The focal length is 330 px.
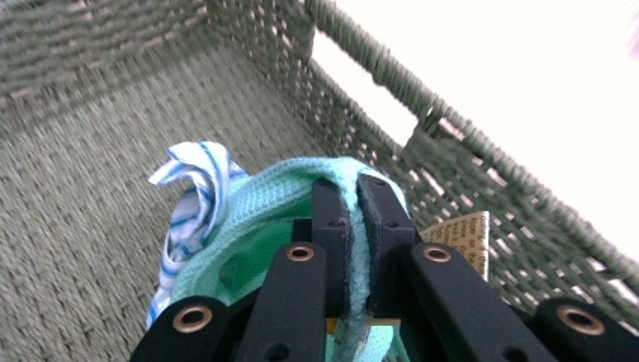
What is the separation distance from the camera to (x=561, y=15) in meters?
0.36

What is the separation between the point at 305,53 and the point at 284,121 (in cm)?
7.2

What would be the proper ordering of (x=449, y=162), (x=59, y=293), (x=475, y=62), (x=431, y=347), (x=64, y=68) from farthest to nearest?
(x=475, y=62) > (x=64, y=68) > (x=59, y=293) > (x=449, y=162) > (x=431, y=347)

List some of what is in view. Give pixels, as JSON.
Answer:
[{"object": "paper tag", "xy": [460, 239]}]

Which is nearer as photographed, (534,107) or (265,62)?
(265,62)

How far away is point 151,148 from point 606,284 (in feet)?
0.88

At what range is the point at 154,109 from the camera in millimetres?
256

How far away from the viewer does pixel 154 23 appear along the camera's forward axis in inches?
10.68

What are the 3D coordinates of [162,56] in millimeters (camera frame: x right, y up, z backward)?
(-135, 107, -281)

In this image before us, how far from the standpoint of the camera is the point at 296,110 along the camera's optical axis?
26.0 cm

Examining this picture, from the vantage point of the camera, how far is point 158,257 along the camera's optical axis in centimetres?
20.8

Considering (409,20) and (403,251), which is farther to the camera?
(409,20)

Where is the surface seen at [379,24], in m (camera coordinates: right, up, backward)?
(0.061, 0.156, -0.326)

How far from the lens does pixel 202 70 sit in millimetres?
277

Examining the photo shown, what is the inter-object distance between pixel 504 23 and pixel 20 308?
0.47 m

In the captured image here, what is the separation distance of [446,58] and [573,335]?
0.31 m

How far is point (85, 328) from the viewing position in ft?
0.61

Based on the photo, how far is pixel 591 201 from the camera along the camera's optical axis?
25.6 cm
